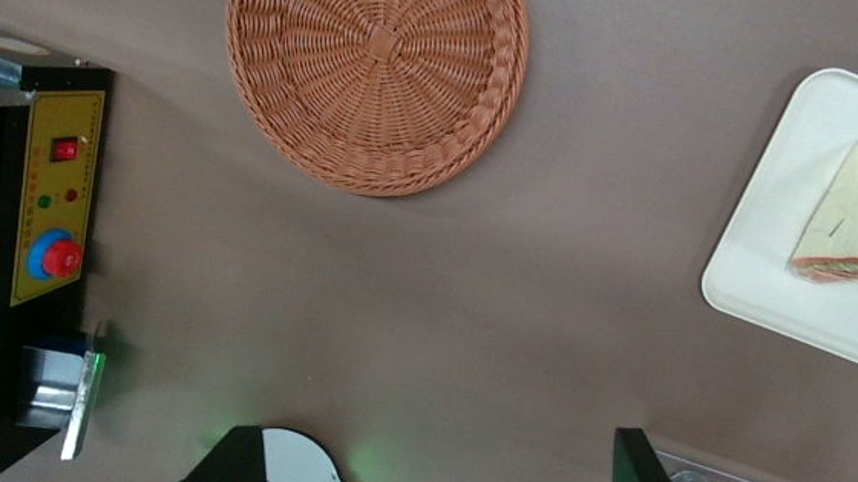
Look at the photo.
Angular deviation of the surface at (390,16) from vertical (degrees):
87
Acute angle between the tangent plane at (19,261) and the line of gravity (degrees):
3
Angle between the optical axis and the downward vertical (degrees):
19
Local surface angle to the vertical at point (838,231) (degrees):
4
